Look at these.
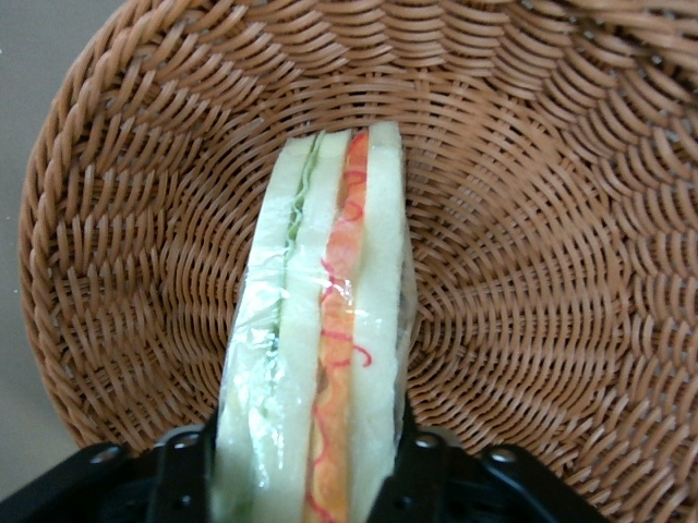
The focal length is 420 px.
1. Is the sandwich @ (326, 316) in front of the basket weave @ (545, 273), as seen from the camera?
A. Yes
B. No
A
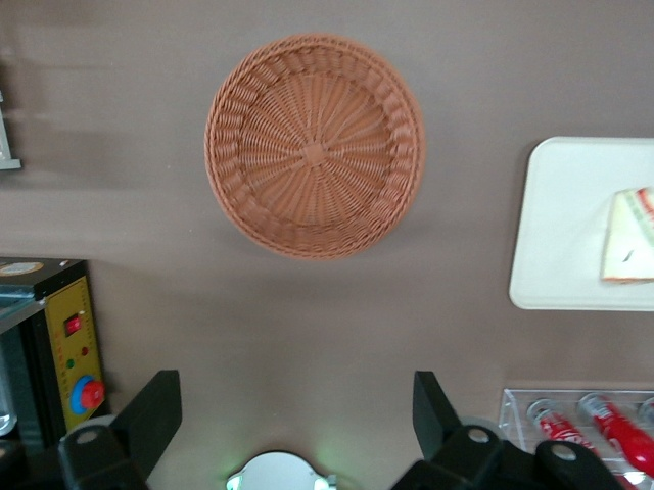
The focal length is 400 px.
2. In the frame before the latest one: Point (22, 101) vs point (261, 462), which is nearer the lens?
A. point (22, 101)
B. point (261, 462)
B
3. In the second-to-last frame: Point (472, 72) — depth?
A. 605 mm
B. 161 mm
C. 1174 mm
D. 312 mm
B
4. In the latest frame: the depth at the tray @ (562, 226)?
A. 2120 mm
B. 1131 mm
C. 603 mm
C
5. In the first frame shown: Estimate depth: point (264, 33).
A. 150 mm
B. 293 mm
A
